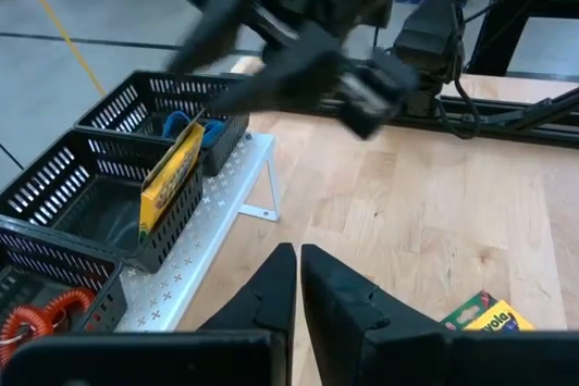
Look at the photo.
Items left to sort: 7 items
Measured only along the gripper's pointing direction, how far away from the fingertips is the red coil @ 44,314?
Roughly 0.11 meters.

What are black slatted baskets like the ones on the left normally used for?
Storing and sorting small items

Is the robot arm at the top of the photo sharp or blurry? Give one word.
Blurry

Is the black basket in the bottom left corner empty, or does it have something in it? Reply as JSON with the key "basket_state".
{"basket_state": "has something in it"}

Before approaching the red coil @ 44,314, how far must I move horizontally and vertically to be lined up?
0.17 meters to the left / 0.11 meters down.

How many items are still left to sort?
7 items

